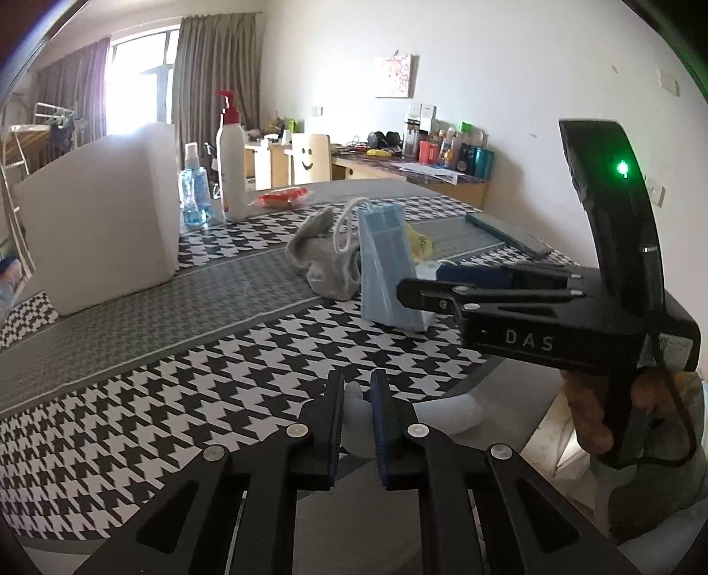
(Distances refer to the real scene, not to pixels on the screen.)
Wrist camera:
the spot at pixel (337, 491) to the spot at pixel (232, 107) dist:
433 millimetres
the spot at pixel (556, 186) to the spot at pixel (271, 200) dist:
1102 millimetres
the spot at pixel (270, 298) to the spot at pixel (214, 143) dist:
3717 millimetres
